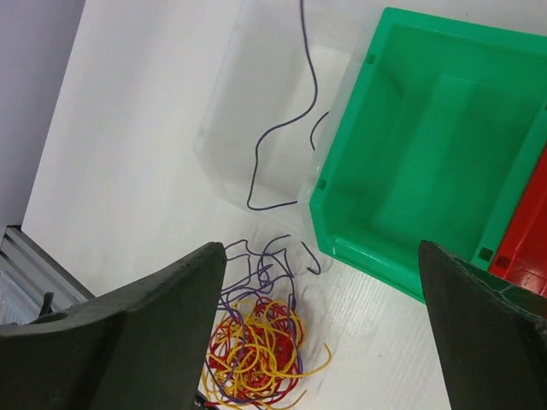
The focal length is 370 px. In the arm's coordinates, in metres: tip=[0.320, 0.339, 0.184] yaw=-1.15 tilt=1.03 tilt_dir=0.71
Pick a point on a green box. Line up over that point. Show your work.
Green box: pixel (461, 89)
Spot straight below the gripper: (411, 240)
Error right in the image ≈ 0.043 m
Error up in the image ≈ 0.119 m
Image right, in the arm's axes = (cos(yaw), sin(yaw)) = (cos(-1.15), sin(-1.15)) = (0.408, -0.913)
Image up, in the arm's axes = (-sin(yaw), cos(yaw)) = (0.913, 0.408)
Move = error right * image right + error up * image up = 0.043 * (0.408, -0.913) + 0.119 * (0.913, 0.408) = (0.126, 0.009) m
Target = tip + move = (0.320, 0.339) + (0.126, 0.009) = (0.446, 0.348) m
Length of the move = sqrt(0.126^2 + 0.009^2) = 0.126 m
Lined up to begin with (within 0.02 m)? 0.126 >= 0.02, so no
